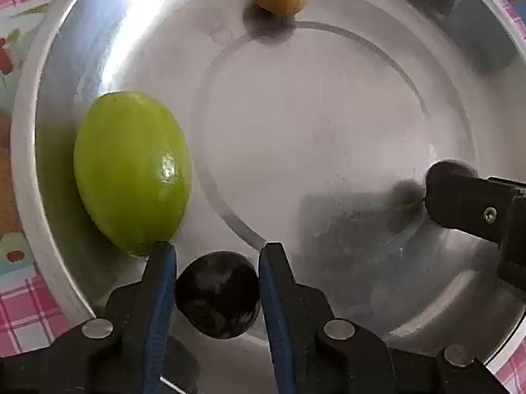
Drawing a vertical divider line midway between the green fruit at x=131, y=161 and the dark fruit at x=218, y=287, which side of it is the green fruit at x=131, y=161 on, right or left? -> left
Which direction, right or left, would a camera pan that heads toward the green fruit at x=131, y=161? -> left
